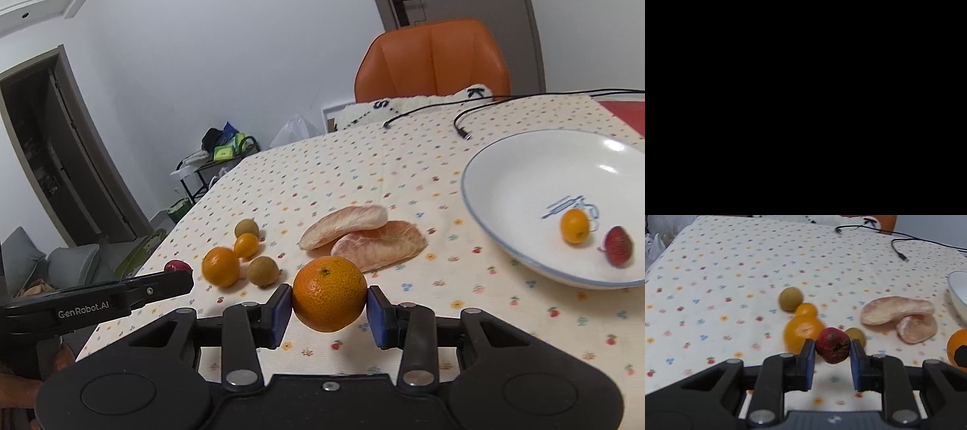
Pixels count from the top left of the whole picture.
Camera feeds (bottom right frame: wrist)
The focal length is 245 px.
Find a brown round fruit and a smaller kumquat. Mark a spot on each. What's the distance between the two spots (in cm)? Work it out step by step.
Brown round fruit: at (790, 299), depth ≈ 26.3 cm
Smaller kumquat: at (806, 310), depth ≈ 24.7 cm
Gap in the image plane ≈ 2.2 cm
Depth gap = 26.3 - 24.7 = 1.6 cm
Distance = sqrt(gap in the image plane^2 + depth gap^2) = sqrt(2.2^2 + 1.6^2) = 2.7 cm
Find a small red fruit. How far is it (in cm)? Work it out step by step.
Position in the image: (833, 345)
Edge pixels: (821, 357), (845, 333)
Span in pixels = sqrt((845 - 821)^2 + (357 - 333)^2) = 34 px
Actual span ≈ 2.2 cm
Depth = focal length * actual span / span in pixels = 245 * 2.2 / 34 = 15.9 cm
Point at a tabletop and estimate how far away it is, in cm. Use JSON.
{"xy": [722, 265], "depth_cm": 31.6}
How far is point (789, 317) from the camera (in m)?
0.262
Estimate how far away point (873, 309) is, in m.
0.281
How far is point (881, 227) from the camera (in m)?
0.878
